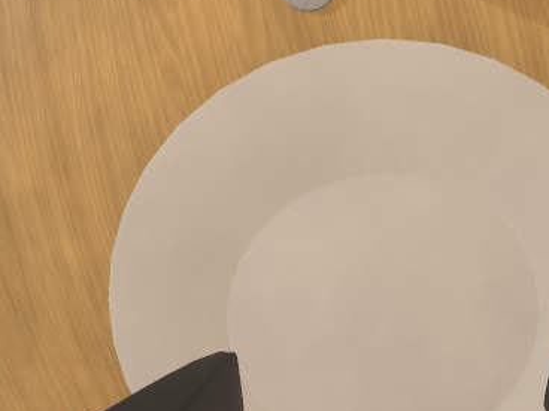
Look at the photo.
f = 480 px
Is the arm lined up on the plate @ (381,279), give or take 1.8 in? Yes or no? Yes
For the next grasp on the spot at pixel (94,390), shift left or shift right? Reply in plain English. Relative to the end effector, the spot at pixel (94,390) falls on the left.
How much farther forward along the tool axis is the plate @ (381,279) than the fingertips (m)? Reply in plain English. The forward distance from the fingertips along the approach axis to the plate @ (381,279) is 0.112 m.
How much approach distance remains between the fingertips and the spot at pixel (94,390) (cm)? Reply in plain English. The fingertips would draw level with the spot at pixel (94,390) after a forward move of 11.4 cm.
